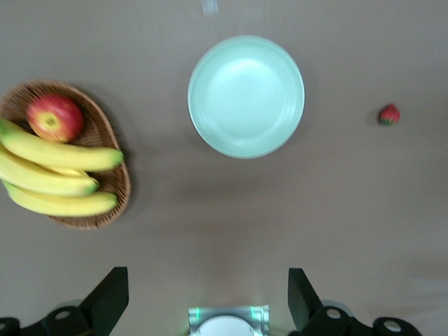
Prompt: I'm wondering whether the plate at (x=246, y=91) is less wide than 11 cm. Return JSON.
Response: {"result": false}

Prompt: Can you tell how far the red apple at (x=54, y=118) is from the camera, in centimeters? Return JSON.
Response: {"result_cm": 42.0}

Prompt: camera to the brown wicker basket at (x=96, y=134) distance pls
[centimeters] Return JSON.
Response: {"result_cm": 49.1}

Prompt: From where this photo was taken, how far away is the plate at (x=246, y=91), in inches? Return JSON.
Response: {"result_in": 18.7}

